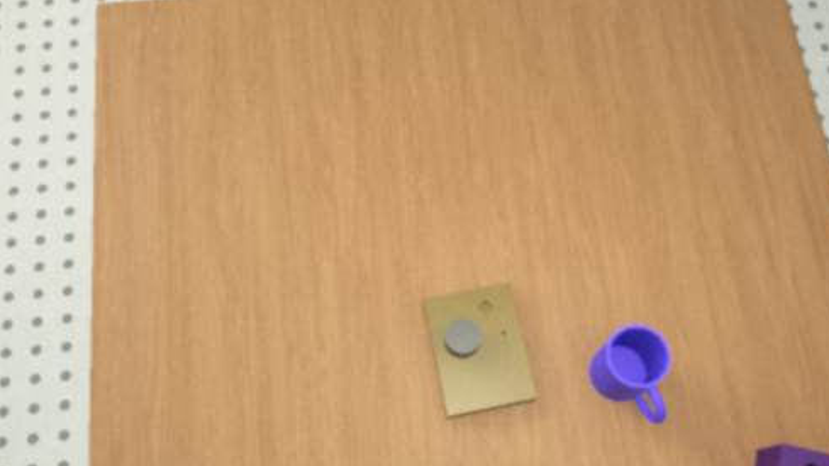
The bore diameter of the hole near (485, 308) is 15 millimetres.
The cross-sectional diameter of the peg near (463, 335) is 40 millimetres.
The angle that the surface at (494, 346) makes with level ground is 0°.
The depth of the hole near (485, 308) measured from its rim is 6 millimetres.
